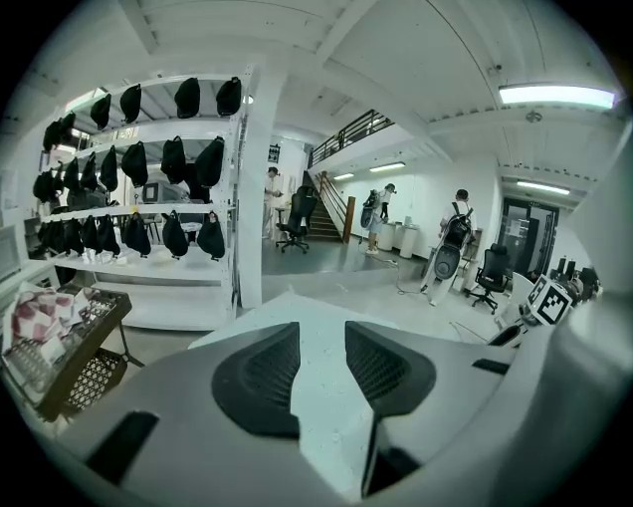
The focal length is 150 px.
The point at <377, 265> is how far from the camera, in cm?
249.2

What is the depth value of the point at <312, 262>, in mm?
2230

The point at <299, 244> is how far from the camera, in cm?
275.8

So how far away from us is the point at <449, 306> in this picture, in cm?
184.4

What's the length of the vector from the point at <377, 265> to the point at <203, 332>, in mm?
2528

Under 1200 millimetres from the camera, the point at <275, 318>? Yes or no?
Yes

